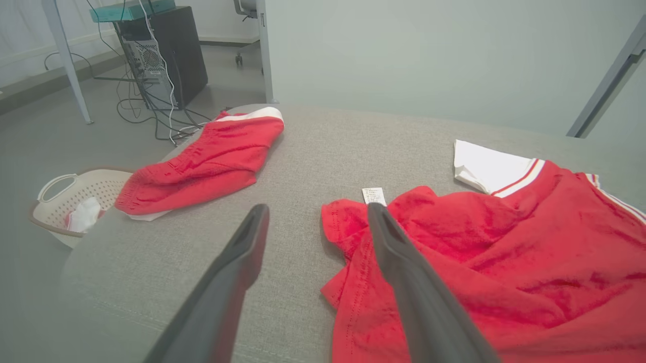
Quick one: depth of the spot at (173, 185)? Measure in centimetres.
30.6
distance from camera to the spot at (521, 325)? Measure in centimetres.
20.0
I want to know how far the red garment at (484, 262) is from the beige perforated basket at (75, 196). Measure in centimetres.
101.3
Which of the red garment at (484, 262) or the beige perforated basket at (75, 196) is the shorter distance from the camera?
red garment
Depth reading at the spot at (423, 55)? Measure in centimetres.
70.6
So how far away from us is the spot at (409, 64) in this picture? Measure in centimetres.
72.9
